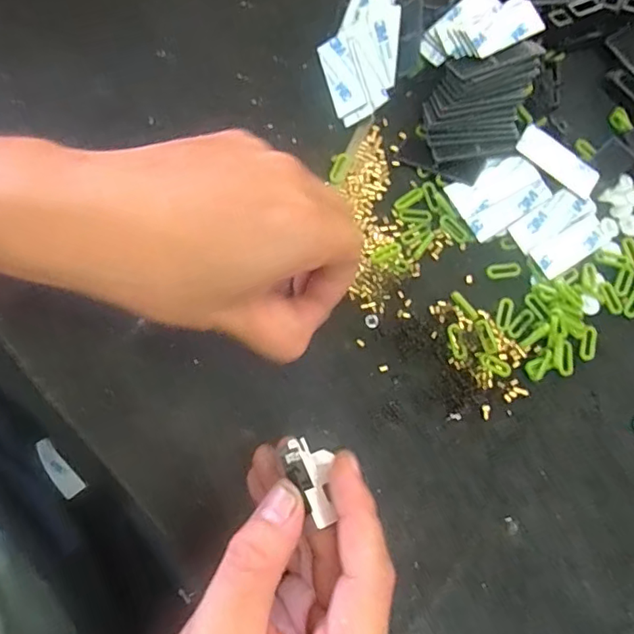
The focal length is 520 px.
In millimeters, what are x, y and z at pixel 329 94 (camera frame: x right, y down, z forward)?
(7, -137, 316)

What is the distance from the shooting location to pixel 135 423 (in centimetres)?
27.6

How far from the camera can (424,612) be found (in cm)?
25.7

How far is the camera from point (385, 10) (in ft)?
1.045

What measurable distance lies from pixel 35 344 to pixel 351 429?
0.177 m

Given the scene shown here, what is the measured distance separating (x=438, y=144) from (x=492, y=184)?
0.128 feet

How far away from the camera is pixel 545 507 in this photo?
0.269m

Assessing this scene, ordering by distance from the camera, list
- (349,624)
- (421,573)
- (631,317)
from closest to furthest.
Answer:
(349,624) → (421,573) → (631,317)

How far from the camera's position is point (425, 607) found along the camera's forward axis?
0.845 feet

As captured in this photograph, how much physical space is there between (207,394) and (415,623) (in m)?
0.156

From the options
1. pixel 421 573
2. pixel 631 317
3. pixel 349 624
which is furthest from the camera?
pixel 631 317

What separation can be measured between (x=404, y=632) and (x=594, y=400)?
0.516 ft

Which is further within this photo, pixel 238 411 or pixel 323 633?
pixel 238 411

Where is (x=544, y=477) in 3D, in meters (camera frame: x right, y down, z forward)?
(0.120, 0.085, 0.273)

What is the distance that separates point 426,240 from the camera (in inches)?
11.74

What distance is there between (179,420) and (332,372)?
8.6 centimetres

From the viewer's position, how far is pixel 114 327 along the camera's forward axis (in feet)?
0.925

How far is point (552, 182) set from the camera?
0.971 ft

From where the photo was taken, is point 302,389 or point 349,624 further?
point 302,389

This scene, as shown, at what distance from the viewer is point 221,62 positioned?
324 mm

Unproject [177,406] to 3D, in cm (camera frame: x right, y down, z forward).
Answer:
(-7.5, 4.8, 27.7)

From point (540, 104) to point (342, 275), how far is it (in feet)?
0.550

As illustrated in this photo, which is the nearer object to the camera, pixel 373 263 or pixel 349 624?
pixel 349 624
